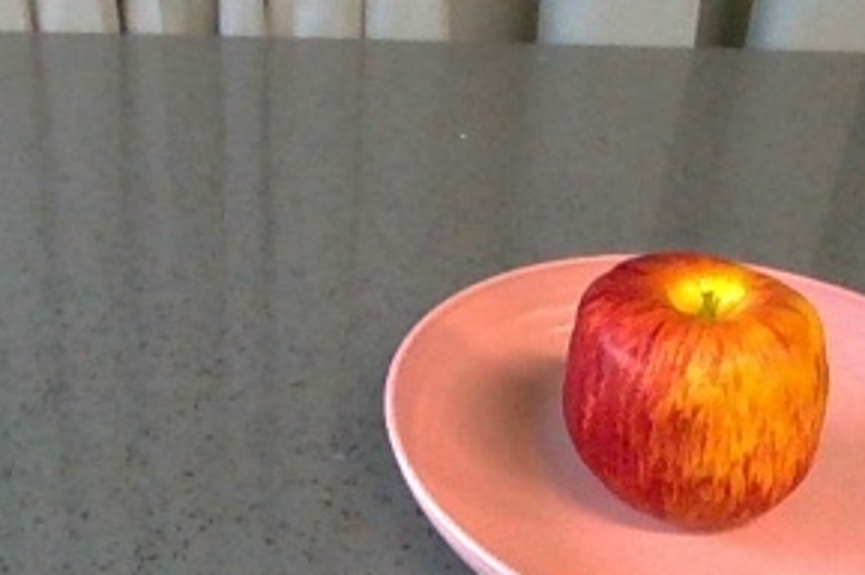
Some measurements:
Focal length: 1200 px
How wide do my fingers need to spread to hold the apple in mm? A rough figure will do. Spell it out. -> sixty-seven millimetres
From where this photo was taken, how far away is the apple in mm? A rough figure will do. Spell it out. -> two hundred ninety-six millimetres
How far back from the lens is the plate in mm? A rough figure will do. Spell it out. -> three hundred nineteen millimetres
